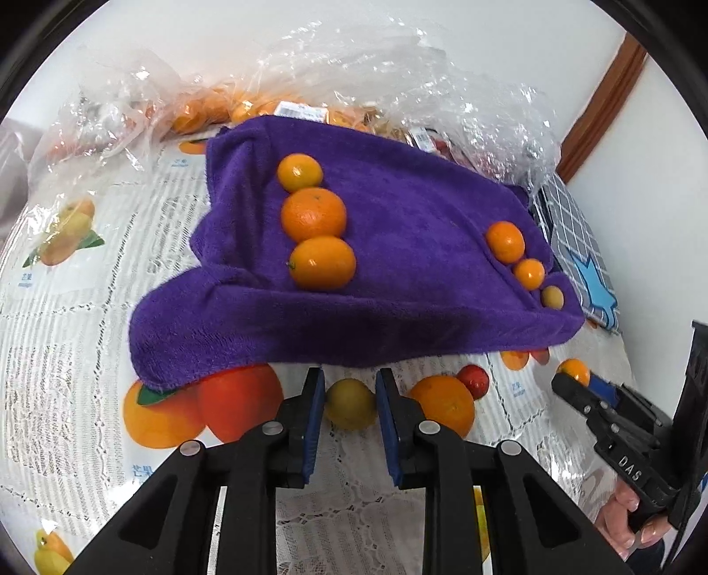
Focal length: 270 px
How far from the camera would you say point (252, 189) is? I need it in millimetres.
165 millimetres

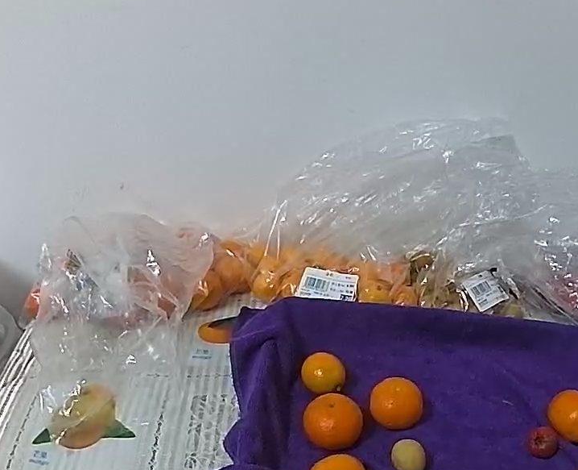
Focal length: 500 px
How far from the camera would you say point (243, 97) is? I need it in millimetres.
530 millimetres

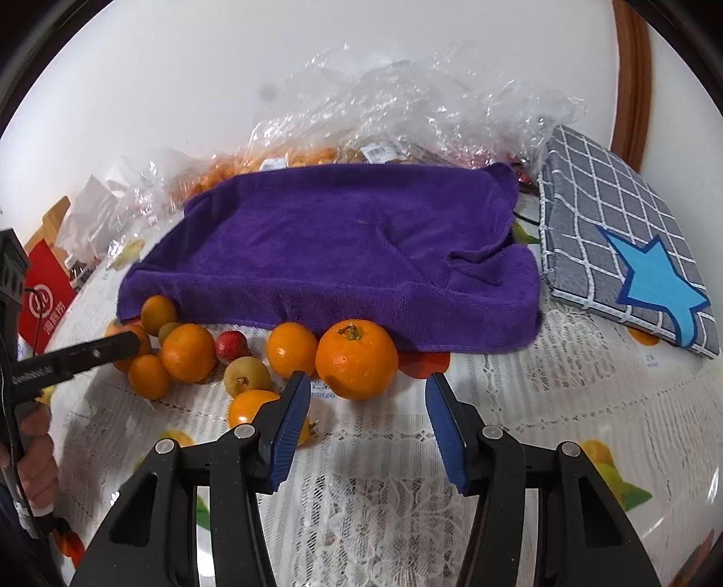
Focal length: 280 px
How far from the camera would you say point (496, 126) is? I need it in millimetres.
253 millimetres

